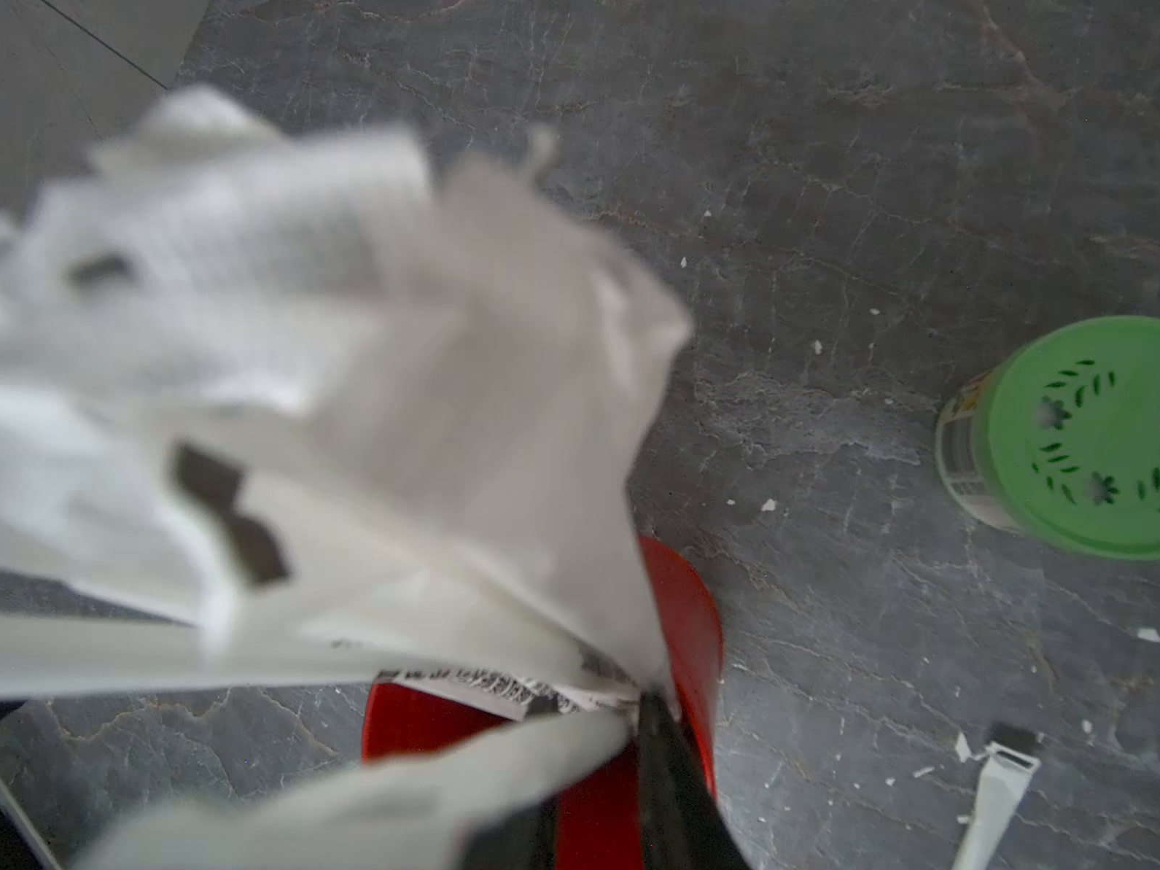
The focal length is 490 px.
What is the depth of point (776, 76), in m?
0.230
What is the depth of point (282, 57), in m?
0.316
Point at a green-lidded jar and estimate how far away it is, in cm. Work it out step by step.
Pixel: (1126, 440)
Edge pixels: (1087, 553), (1127, 315)
Apparent size = √((1127 − 1087)² + (553 − 315)²) = 241 px
Real size ≈ 6.8 cm
Depth = focal length × real size ÷ apparent size = 490 × 6.8 ÷ 241 = 13.8 cm
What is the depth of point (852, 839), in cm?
19.7
